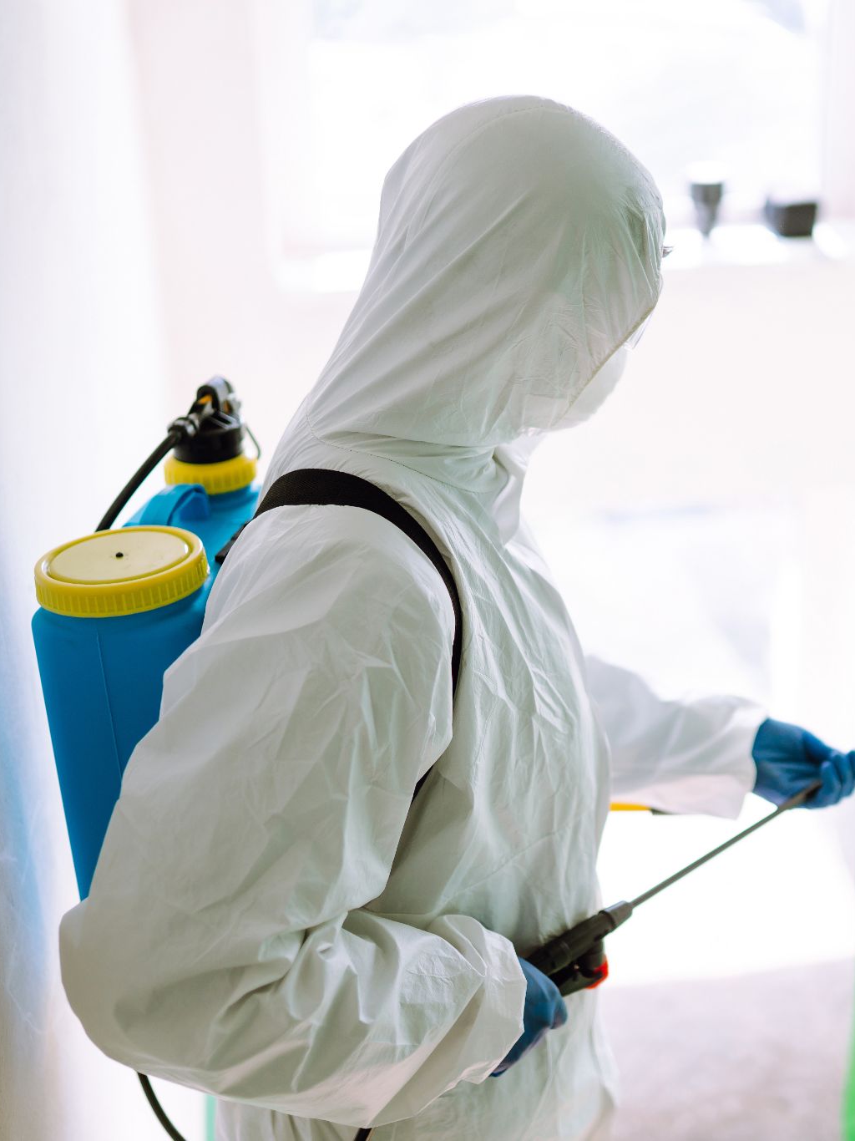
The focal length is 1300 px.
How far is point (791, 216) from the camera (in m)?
3.039
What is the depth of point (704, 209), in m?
2.963
